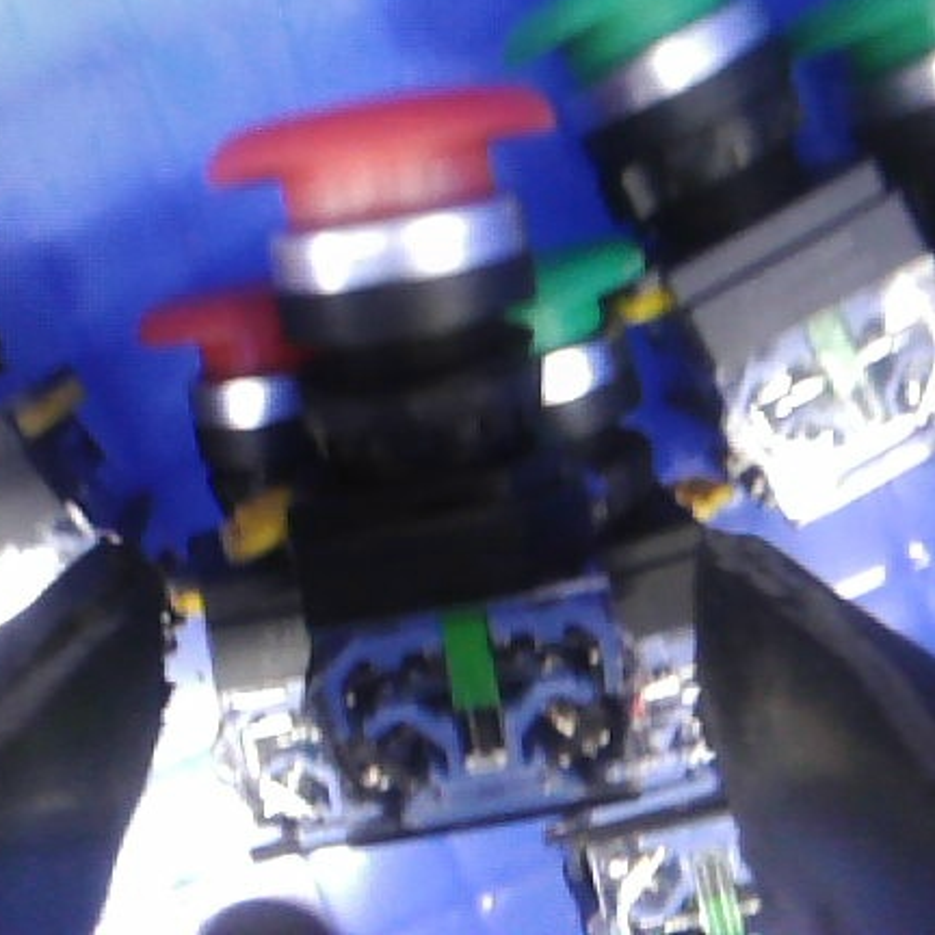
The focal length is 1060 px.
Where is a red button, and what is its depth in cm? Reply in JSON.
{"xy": [410, 154], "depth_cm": 10.5}
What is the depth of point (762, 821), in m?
0.097
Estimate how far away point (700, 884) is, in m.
0.148
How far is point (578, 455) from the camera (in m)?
0.141
